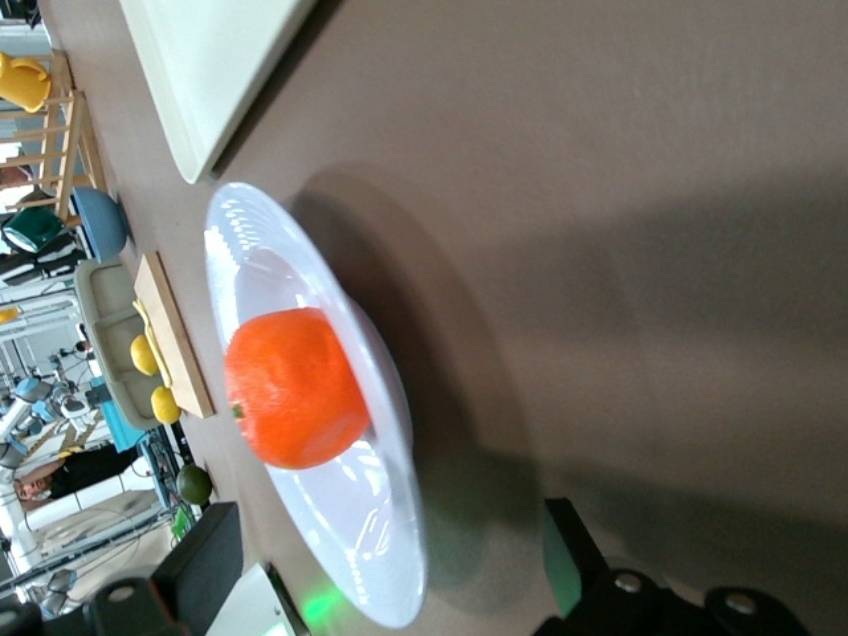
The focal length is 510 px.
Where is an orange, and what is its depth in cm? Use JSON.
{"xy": [294, 387], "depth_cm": 20.6}
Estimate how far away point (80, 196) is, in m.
0.836
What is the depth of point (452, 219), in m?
0.166
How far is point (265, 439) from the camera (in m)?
0.215
